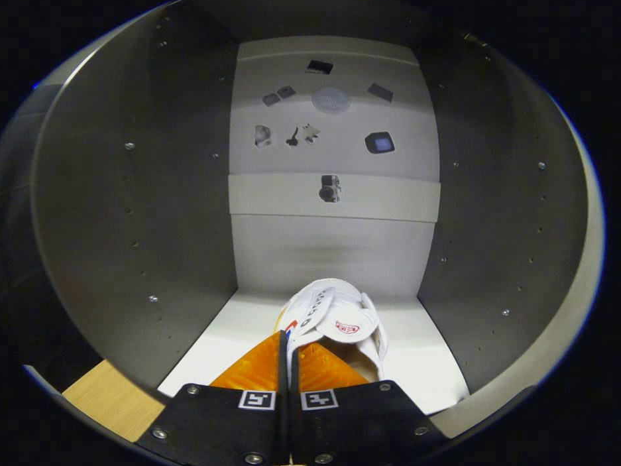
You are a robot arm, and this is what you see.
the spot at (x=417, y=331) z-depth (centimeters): 26.1
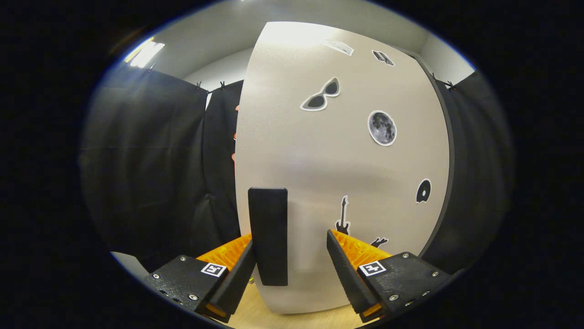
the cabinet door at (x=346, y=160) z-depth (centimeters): 13.9
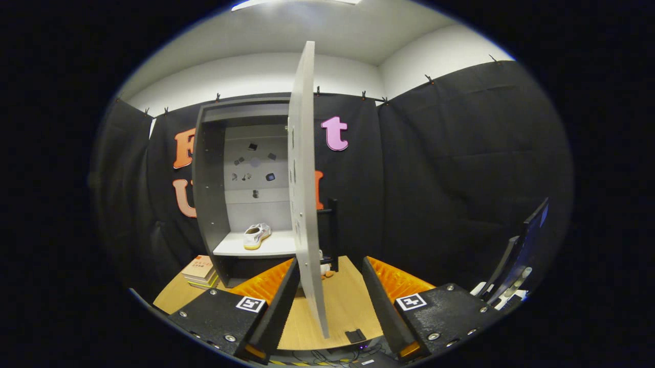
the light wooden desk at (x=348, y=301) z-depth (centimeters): 58.5
